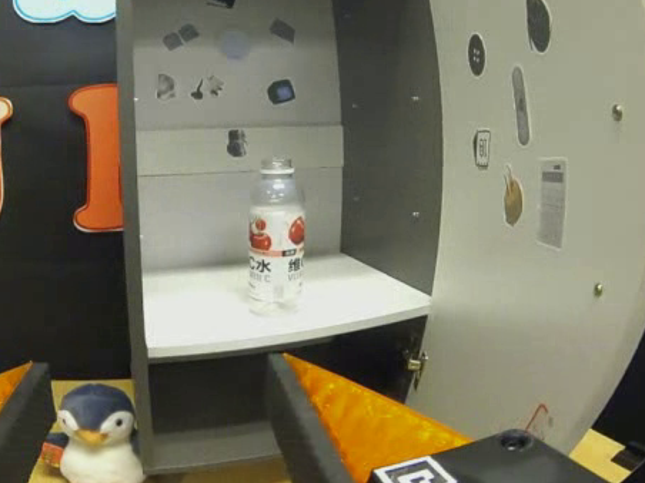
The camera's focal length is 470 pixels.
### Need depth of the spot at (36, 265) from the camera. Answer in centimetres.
74.4

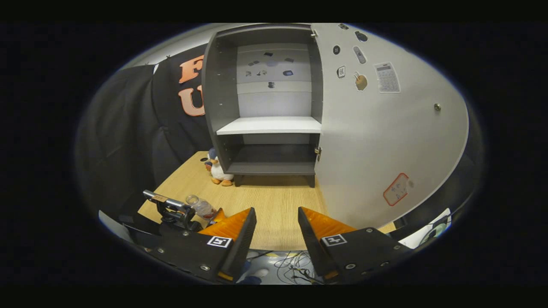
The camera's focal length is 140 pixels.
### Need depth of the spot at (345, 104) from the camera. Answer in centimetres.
23.0

